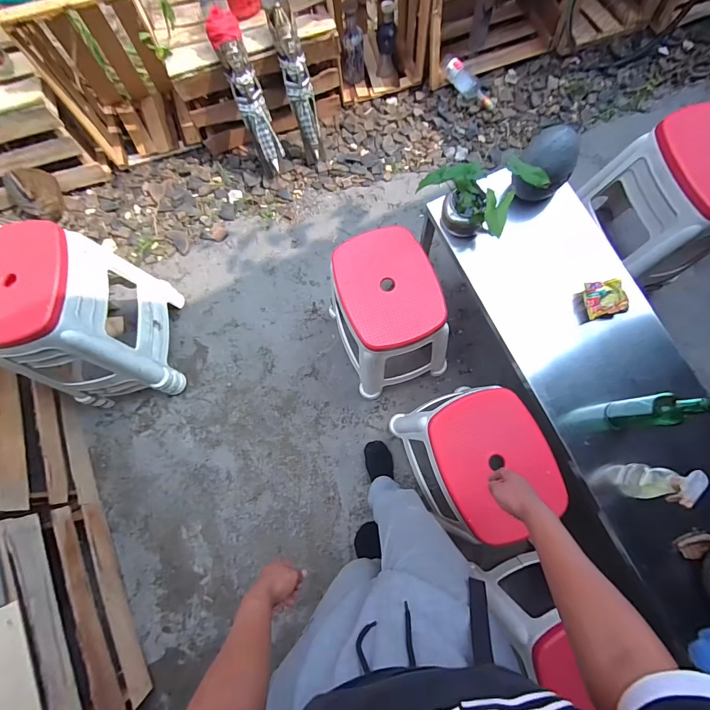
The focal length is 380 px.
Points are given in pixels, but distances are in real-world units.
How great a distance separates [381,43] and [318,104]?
0.318 meters

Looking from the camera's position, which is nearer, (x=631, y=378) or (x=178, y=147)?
(x=631, y=378)

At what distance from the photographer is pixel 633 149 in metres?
1.009

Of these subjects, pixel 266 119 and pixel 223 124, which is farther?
pixel 223 124

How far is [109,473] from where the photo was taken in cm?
128.7

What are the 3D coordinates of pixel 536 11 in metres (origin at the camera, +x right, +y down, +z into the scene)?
(0.720, -1.364, 1.478)

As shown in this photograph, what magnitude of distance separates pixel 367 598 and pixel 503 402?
54.1 cm

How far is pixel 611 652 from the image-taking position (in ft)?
1.156

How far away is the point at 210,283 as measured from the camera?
146.3 centimetres

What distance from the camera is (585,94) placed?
146.7 cm

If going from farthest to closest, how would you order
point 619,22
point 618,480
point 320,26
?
point 619,22
point 320,26
point 618,480

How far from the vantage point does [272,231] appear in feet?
4.948

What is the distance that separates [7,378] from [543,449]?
4.759 feet

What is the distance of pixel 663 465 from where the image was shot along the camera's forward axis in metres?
0.899

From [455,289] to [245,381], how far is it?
84.4 cm

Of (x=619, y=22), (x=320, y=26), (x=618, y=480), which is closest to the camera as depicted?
(x=618, y=480)

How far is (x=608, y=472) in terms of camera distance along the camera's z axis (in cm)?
97.9

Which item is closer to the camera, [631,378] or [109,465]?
[631,378]

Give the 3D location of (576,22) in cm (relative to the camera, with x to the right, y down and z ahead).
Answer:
(85.8, -128.6, 143.8)

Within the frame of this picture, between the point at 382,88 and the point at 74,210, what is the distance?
1.314 meters

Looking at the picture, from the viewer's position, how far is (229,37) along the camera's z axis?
116.7 centimetres

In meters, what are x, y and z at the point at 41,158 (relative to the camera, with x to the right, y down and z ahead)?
(-1.122, -0.705, 1.375)

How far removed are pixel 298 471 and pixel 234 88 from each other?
1.296m
